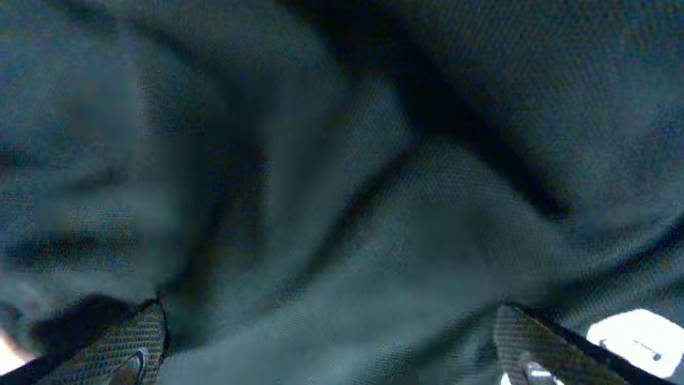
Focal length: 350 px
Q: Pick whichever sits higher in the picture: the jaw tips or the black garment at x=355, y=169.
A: the black garment at x=355, y=169
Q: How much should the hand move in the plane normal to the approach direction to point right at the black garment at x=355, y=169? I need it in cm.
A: right 0.4 centimeters, up 4.0 centimeters
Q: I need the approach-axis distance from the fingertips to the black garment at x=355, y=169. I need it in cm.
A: 1.1 centimeters
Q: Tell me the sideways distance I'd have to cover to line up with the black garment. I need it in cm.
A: right 0.4 centimeters
